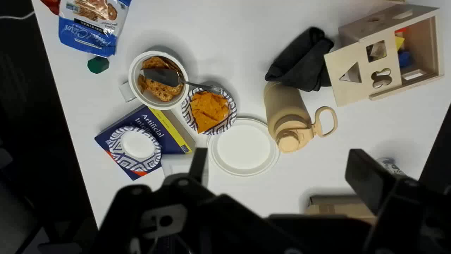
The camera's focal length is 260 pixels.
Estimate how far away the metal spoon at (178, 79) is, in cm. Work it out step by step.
True size ~ 21.2 cm
Endpoints: (142, 69), (221, 92)
Apparent size = sqrt((221 - 142)**2 + (92 - 69)**2) = 82 px
Distance = focal length * true size / apparent size = 260 * 21.2 / 82 = 67.2 cm
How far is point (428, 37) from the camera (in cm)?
50.9
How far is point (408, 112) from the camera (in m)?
0.706
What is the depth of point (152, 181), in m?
0.887
